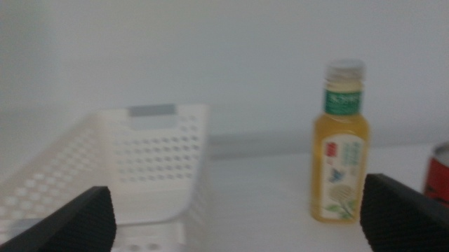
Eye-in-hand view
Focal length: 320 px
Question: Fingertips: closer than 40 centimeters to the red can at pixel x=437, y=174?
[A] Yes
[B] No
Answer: A

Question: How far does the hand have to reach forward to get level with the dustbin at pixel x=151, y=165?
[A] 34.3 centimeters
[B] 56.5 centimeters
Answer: A

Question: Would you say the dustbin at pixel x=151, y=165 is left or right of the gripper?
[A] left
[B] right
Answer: A

